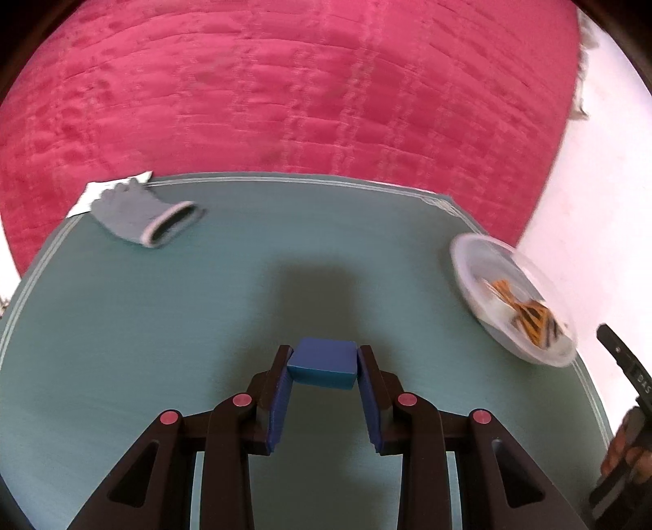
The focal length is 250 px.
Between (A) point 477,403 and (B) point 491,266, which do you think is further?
(B) point 491,266

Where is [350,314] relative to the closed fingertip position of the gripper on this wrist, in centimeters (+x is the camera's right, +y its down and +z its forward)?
(2.0, -1.1, 8.3)

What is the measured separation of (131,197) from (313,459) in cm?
35.8

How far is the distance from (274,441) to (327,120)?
1.500ft

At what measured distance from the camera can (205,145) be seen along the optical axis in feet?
1.116

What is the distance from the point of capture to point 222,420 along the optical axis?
0.067 meters

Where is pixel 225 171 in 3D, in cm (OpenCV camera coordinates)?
(-17.9, -20.3, 38.3)

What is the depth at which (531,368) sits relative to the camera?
0.202m

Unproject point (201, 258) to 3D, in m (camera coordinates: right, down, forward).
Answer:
(-0.125, -0.028, 0.226)

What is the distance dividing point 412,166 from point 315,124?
228 millimetres

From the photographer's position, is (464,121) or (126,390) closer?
(126,390)

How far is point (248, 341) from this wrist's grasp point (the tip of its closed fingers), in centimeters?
7.3

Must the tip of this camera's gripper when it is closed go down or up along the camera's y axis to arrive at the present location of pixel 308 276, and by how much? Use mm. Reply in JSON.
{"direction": "up", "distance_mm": 44}

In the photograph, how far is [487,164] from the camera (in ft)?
1.613

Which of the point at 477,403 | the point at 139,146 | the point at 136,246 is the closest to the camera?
the point at 477,403

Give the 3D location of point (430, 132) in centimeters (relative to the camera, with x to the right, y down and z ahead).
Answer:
(21.4, -32.0, 41.9)

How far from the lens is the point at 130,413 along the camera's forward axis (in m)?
0.112

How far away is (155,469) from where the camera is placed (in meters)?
0.042

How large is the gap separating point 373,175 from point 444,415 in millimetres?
481

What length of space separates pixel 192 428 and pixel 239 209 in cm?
28.3

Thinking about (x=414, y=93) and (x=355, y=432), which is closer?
(x=355, y=432)

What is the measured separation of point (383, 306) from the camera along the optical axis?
0.227 meters

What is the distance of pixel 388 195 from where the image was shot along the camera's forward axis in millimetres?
430

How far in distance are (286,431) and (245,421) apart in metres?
0.077

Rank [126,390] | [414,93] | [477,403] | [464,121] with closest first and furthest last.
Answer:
[126,390] → [477,403] → [414,93] → [464,121]

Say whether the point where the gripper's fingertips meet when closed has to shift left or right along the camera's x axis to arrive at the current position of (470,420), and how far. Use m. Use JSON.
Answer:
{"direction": "right", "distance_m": 0.047}

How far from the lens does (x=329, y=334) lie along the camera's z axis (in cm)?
19.5
